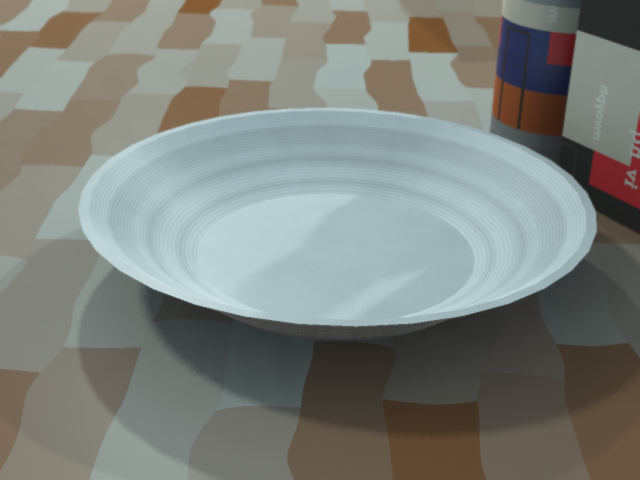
Question: Say whether point (31,303) sits closer to the lens than point (5,217) does. True or false?
Answer: True

Question: What depth would a depth sensor at the camera report for point (42,65)?
Answer: Approx. 19.7 inches

Question: From the camera's point of view, is point (155,124) or the plate located at (337,219) farther away?
Answer: Point (155,124)

Question: Where along the depth axis is point (226,102), counting from the camera?
Answer: Approx. 18.0 inches

